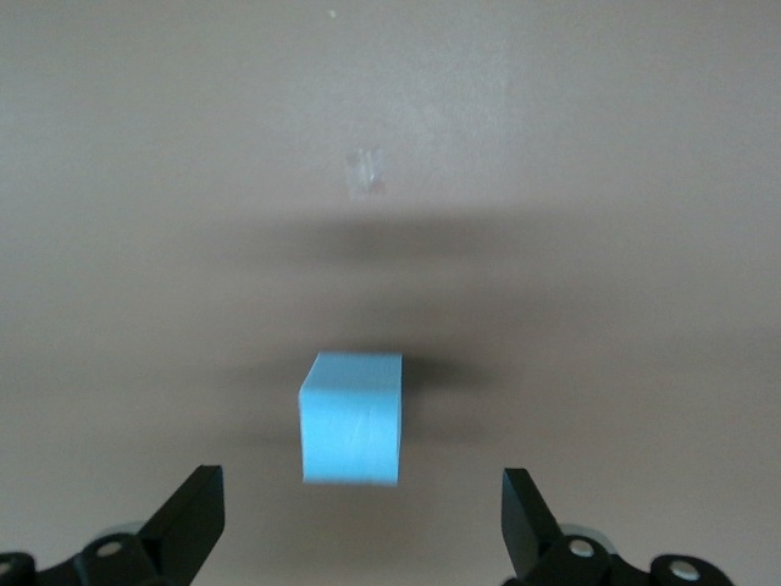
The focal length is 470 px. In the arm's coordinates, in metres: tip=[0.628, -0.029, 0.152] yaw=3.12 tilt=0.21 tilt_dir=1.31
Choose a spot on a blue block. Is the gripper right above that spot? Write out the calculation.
Blue block: pixel (350, 391)
Where the gripper would land: (390, 319)
Offset right in the image ≈ -0.018 m
Offset up in the image ≈ -0.015 m
Image right, in the arm's axes = (cos(yaw), sin(yaw)) = (cos(3.12), sin(3.12)) = (-1.000, 0.022)
Image up, in the arm's axes = (-sin(yaw), cos(yaw)) = (-0.022, -1.000)
Move = offset right × image right + offset up × image up = -0.018 × (-1.000, 0.022) + (-0.015) × (-0.022, -1.000) = (0.018, 0.015) m
Goal = tip + move = (0.628, -0.029) + (0.018, 0.015) = (0.646, -0.014) m
Distance to move = √(0.018² + 0.015²) = 0.023 m
Lined up (within 0.02 m)? 0.023 ≥ 0.02, so no
